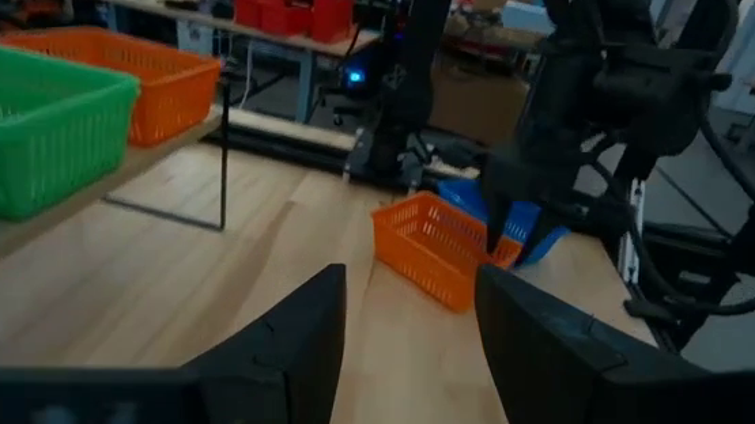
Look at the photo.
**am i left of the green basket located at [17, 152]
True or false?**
False

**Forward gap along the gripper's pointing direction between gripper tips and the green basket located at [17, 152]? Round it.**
13 cm

